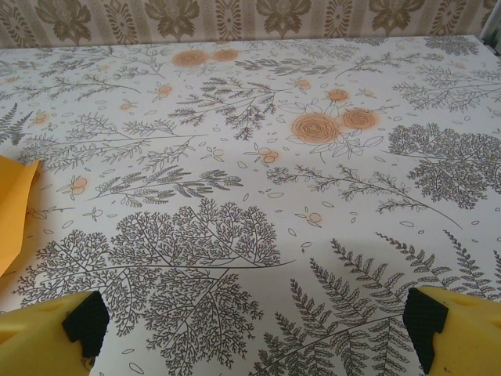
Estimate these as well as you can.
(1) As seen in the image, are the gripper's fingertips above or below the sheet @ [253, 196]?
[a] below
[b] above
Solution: a
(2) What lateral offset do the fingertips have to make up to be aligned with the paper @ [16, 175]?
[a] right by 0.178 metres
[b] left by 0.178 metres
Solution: b
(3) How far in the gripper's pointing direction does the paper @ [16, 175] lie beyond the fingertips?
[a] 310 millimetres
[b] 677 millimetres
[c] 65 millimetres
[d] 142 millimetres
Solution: d
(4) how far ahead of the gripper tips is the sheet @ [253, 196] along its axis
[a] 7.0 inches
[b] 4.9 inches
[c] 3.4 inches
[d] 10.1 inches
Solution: b
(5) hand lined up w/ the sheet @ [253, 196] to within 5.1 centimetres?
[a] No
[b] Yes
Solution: b
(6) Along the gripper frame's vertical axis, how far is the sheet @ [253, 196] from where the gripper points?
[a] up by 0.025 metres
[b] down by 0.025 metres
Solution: b
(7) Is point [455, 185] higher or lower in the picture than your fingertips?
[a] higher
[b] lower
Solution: a
